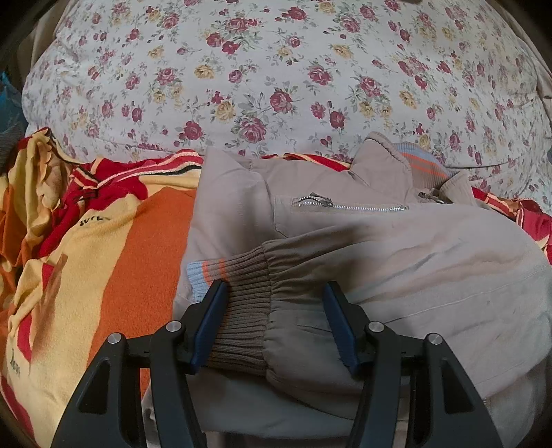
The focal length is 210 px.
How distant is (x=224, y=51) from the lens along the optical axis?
190mm

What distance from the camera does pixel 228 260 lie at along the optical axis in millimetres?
128

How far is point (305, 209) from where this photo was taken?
17.1 centimetres

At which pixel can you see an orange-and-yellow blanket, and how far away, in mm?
[113,261], 144 mm

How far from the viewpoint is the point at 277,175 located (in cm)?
20.1

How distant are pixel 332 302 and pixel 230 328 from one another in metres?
0.057

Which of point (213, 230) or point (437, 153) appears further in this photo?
point (437, 153)

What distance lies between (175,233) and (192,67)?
214 mm

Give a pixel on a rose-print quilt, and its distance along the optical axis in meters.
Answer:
(276, 79), 0.203 meters

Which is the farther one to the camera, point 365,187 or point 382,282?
point 365,187

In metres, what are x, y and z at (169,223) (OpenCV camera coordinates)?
(-0.097, -0.007, 0.176)

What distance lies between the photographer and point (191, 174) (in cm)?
21.9

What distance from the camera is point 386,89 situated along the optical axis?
0.656 ft

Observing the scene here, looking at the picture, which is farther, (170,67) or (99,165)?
(99,165)

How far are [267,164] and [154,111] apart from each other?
0.577 feet

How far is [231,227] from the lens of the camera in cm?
13.9

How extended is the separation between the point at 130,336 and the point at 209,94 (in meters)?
0.258

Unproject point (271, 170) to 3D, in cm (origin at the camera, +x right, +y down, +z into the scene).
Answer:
(-0.4, -6.1, 20.7)

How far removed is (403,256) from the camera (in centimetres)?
12.8
